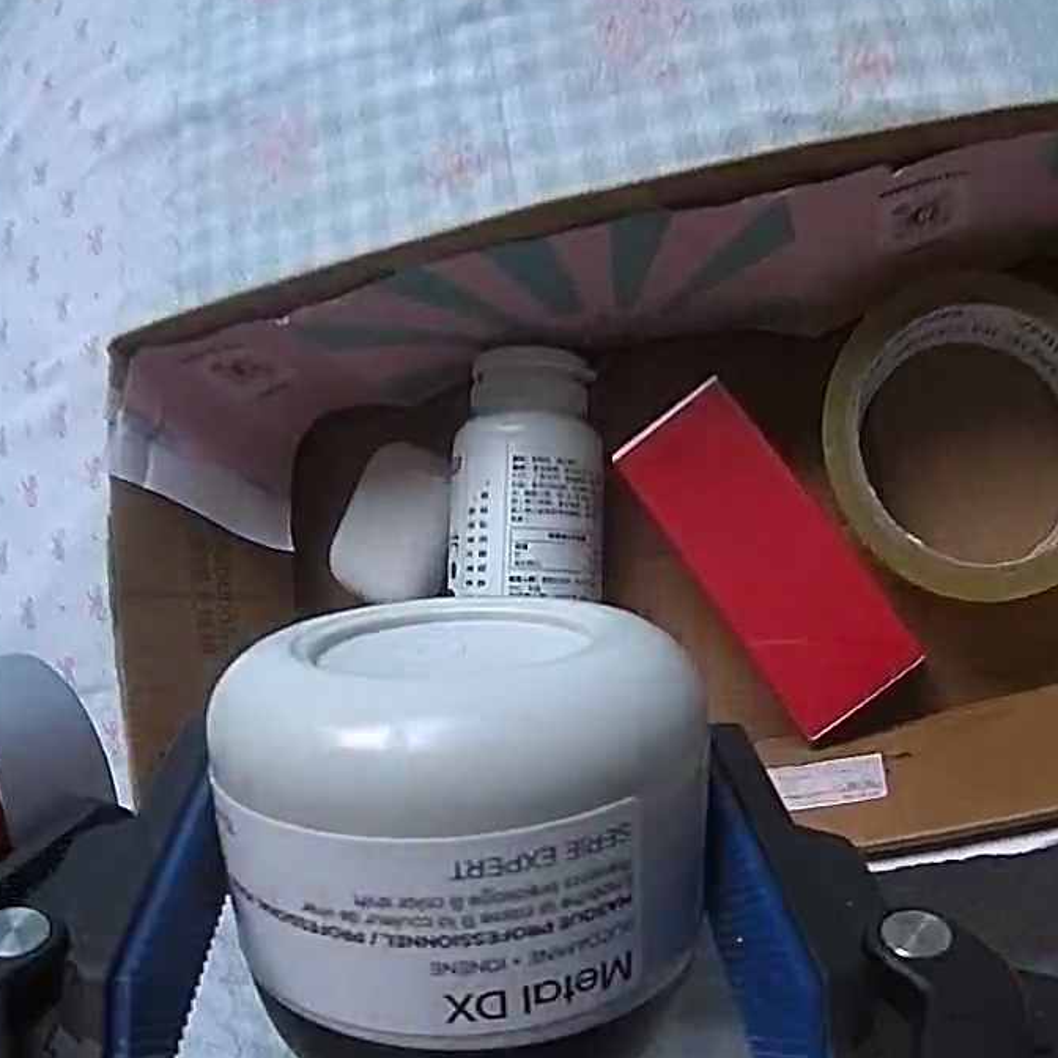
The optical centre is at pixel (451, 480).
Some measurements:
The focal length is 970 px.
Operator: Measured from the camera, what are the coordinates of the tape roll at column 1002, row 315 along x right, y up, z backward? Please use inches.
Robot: (6.1, 2.1, -9.4)
